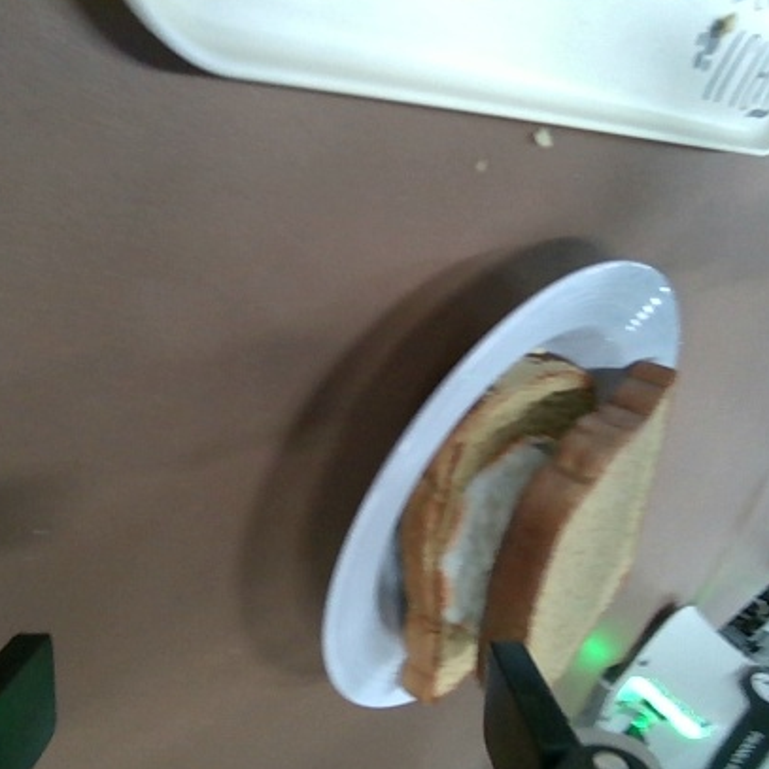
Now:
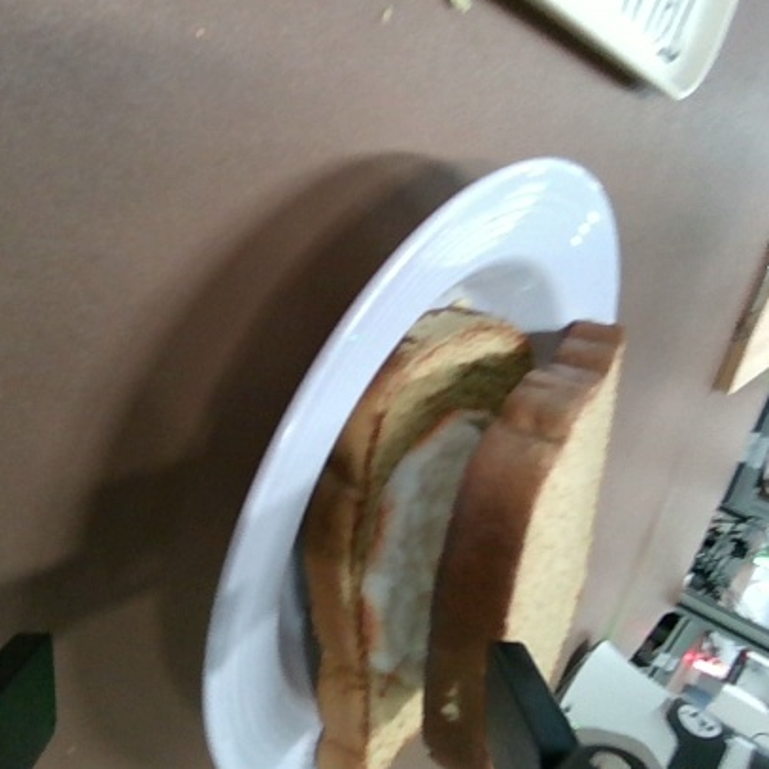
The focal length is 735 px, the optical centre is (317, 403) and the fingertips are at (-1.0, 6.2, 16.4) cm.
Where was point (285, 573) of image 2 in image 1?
[386, 545]
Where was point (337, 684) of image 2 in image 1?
[418, 627]
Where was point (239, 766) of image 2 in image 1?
[343, 674]
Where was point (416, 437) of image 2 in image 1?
[488, 459]
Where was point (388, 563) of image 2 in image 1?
[459, 549]
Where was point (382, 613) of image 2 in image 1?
[453, 582]
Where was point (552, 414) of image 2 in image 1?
[590, 459]
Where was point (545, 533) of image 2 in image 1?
[576, 543]
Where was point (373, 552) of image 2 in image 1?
[449, 540]
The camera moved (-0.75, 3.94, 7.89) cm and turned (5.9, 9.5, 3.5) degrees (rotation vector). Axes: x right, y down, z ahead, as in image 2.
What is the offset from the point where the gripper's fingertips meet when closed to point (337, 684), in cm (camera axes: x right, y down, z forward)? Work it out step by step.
Same point in image 1: (418, 627)
Lens distortion: small
Without the rotation = (418, 627) rotated by (-5.9, -9.5, -3.5) degrees = (313, 707)
Parallax in x = 313 - 337 = -24 px
Pixels from centre = 313 - 317 = -4 px
Depth = (focal length × move right - pixels from centre × move ahead) / parallax = (735 × (-0.75) - (-4) × 7.89) / (-24) = (-551.25 - (-31.56)) / (-24) = -519.69 / (-24) = 21.7 cm
Right of the camera = (x - centre x) × depth / focal length = (337 - 317) × 21.7 / 735 = 0.6 cm
Down from the camera = (y - centre y) × depth / focal length = (684 - 403) × 21.7 / 735 = 8.3 cm
Offset = (right, down, depth) - fingertips = (0.6, 8.3, 21.7) - (-1.0, 6.2, 16.4) = (1.6, 2.1, 5.3) cm
Is that point where the fingertips would close? no
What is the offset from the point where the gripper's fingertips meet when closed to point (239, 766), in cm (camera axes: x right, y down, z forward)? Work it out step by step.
Same point in image 1: (343, 674)
Lens distortion: small
Without the rotation = (343, 674) rotated by (-5.9, -9.5, -3.5) degrees = (239, 767)
Parallax in y = 767 - 766 = 1 px, too small to triangulate
Estimated depth ≈ 19.4 cm
Right of the camera = (x - centre x) × depth / focal length = (239 - 317) × 19.4 / 735 = -2.1 cm
Down from the camera = (y - centre y) × depth / focal length = (766 - 403) × 19.4 / 735 = 9.6 cm
Offset = (right, down, depth) - fingertips = (-2.1, 9.6, 19.4) - (-1.0, 6.2, 16.4) = (-1.1, 3.4, 3.0) cm
Is that point where the fingertips would close? no
